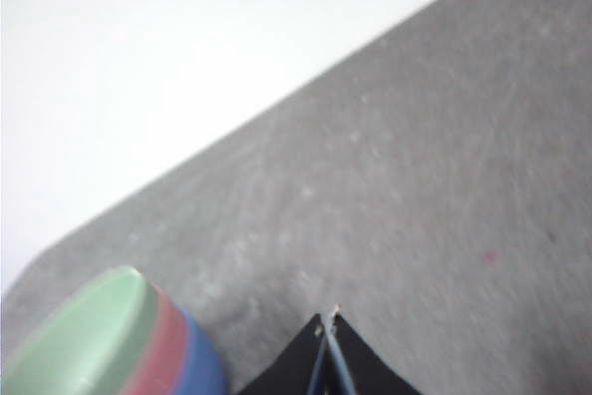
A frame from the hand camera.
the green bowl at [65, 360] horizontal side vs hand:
left
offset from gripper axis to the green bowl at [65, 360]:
left 20 centimeters, down 14 centimeters
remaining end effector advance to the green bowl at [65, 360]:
17 centimeters
